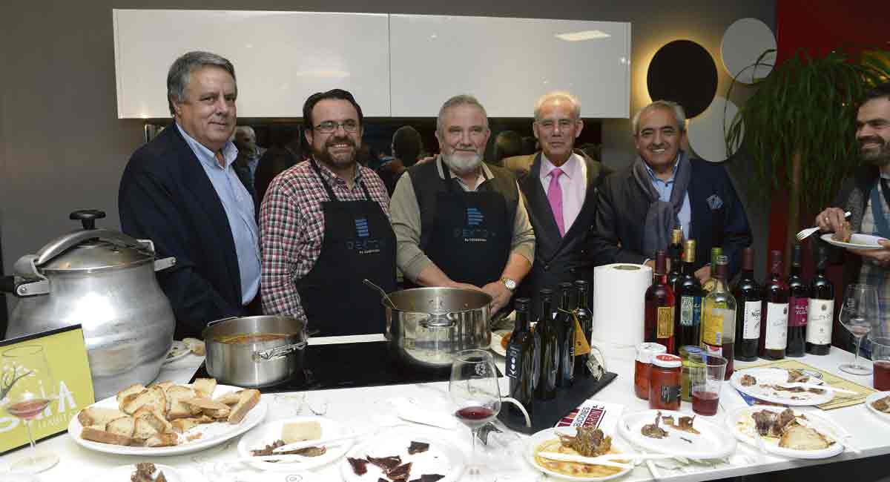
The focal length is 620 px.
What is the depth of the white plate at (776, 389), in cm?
149.8
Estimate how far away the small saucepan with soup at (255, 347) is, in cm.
151.6
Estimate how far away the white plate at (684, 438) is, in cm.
126.0
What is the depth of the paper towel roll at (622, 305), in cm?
177.4
